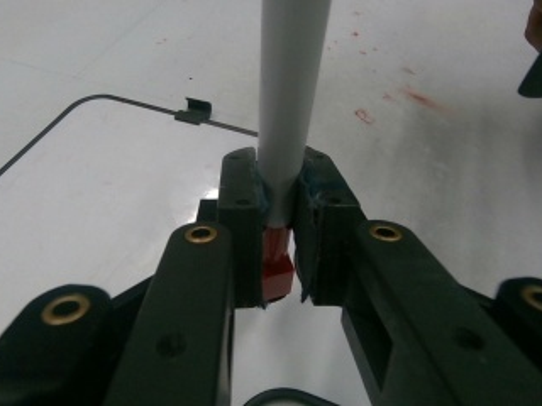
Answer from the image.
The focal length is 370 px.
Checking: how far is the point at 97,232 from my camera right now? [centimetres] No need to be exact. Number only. 17
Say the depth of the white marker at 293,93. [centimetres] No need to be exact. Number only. 8
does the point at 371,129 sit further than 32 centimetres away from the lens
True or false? False.
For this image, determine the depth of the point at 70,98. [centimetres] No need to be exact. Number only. 23
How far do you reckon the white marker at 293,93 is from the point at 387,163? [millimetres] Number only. 139
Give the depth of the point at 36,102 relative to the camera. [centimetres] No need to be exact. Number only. 23
